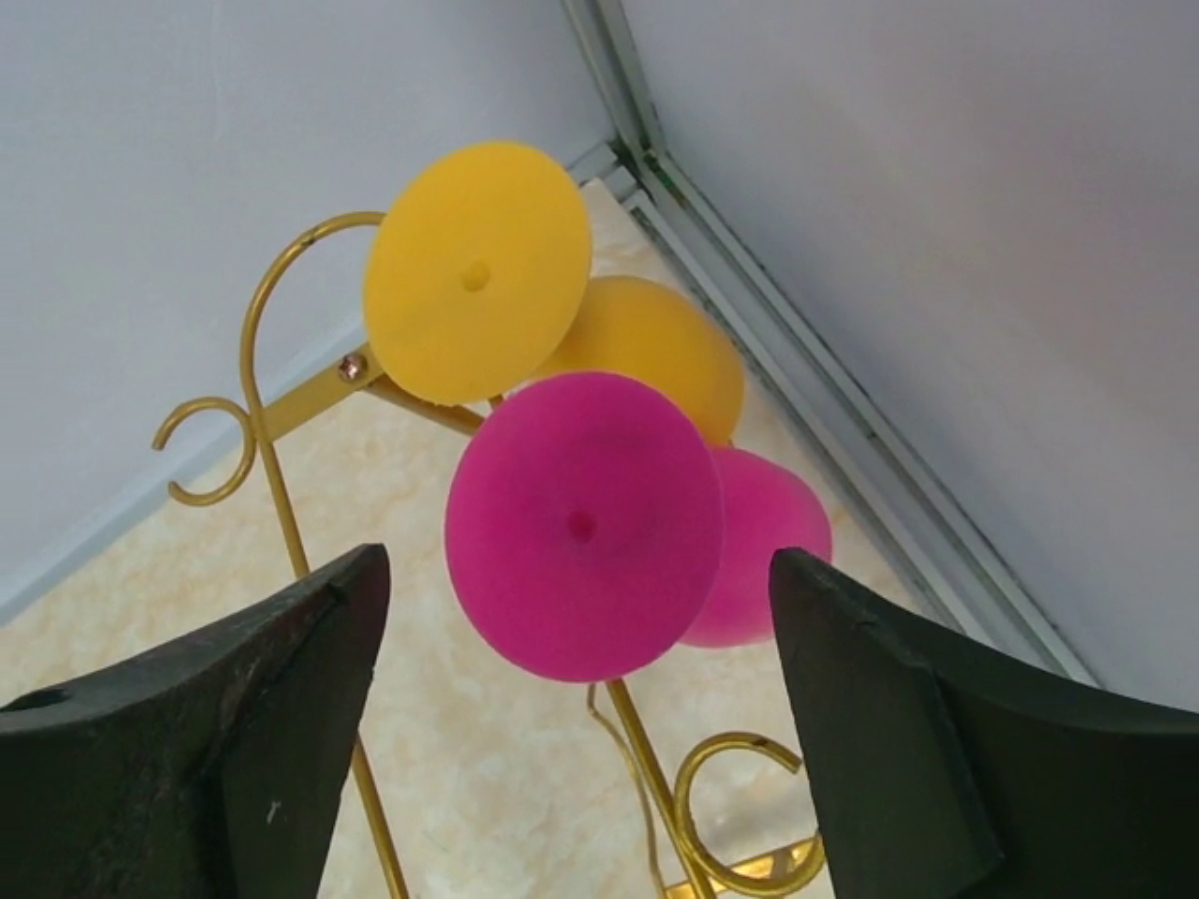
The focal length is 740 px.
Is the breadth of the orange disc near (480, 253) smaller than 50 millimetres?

No.

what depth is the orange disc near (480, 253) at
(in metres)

0.203 metres.

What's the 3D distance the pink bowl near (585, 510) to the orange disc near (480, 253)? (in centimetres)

7.9 centimetres.

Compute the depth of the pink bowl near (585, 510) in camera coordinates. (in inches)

7.1 inches.

